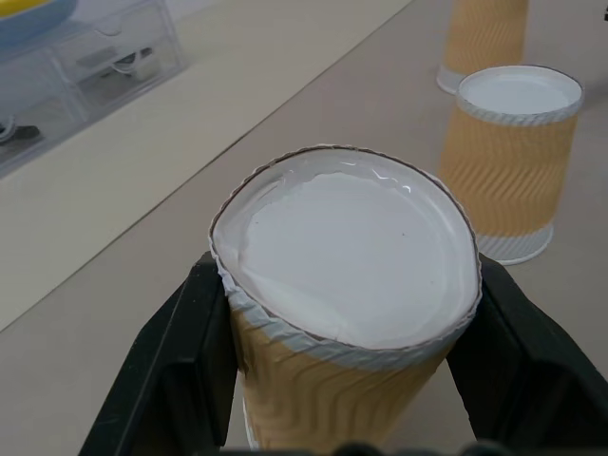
Of the two, the spot at pixel (x=309, y=256) and the spot at pixel (x=495, y=128), which one is farther back?
[1] the spot at pixel (x=495, y=128) [2] the spot at pixel (x=309, y=256)
1
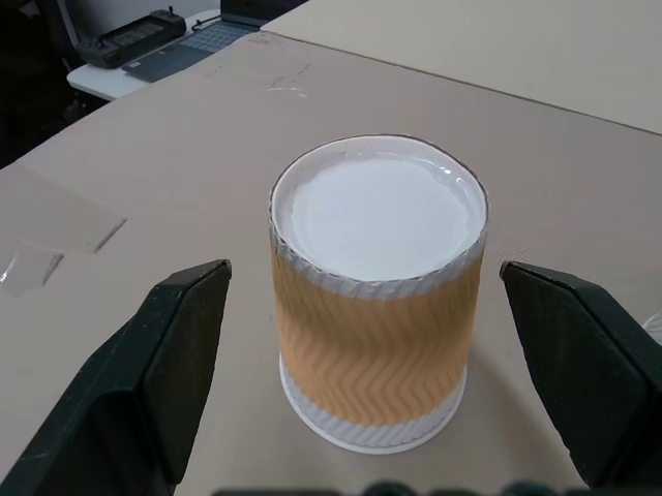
Of the two, the spot at pixel (x=464, y=328) and the spot at pixel (x=183, y=113), which one is farther back?
[1] the spot at pixel (x=464, y=328) [2] the spot at pixel (x=183, y=113)
2
